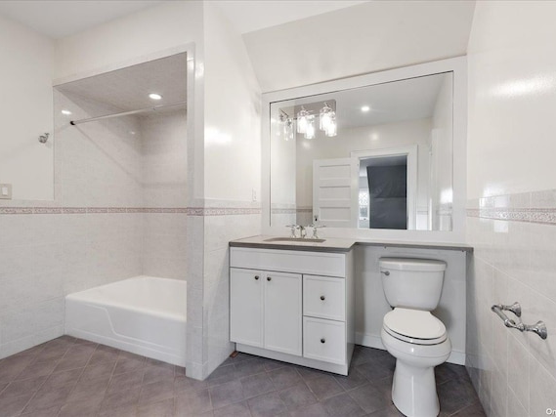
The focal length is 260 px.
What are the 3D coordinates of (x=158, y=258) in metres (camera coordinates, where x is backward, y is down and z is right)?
(-3.04, 0.57, -1.37)

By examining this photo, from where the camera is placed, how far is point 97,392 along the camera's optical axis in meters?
1.65

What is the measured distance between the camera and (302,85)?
2.36 metres

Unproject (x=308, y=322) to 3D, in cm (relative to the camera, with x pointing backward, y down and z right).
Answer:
(-179, 79, 21)

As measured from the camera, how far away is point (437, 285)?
1.76 metres

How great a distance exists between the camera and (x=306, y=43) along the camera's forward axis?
2.09 metres

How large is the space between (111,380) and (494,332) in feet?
7.60

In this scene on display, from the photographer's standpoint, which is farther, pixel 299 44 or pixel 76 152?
pixel 76 152

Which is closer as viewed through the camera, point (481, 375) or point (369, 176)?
point (481, 375)

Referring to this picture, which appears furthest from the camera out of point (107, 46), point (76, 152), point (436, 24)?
point (76, 152)

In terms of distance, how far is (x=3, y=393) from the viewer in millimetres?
1644

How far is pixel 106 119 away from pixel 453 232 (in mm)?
3425

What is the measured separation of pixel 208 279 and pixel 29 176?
1732 mm

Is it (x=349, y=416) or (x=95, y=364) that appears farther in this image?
(x=95, y=364)

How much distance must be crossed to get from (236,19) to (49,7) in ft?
4.38

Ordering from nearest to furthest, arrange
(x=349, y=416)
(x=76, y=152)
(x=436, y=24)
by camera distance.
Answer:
(x=349, y=416)
(x=436, y=24)
(x=76, y=152)

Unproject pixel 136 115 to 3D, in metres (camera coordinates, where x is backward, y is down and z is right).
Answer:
(-3.07, -1.08, -1.64)

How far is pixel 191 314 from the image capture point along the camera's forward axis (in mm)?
1808

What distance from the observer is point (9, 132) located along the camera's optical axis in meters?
2.05

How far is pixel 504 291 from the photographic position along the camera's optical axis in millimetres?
1173

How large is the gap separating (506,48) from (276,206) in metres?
1.88

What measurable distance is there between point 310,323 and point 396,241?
0.92 metres

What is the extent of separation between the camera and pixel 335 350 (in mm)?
1712
